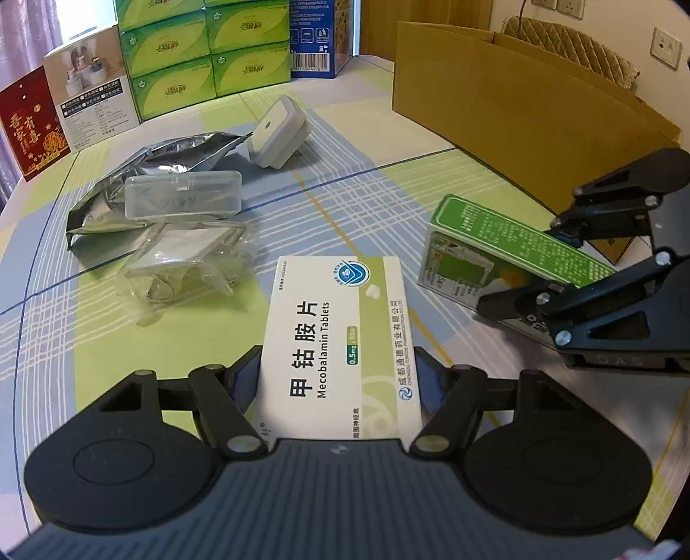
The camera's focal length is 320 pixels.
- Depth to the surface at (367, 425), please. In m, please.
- Approximately 0.118 m.
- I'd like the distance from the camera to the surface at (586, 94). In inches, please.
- Approximately 6.6 in.
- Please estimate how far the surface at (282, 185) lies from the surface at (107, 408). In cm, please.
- Approximately 24.1 cm.
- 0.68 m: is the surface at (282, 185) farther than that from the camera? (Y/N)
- N.
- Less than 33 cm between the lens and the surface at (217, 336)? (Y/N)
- Y.
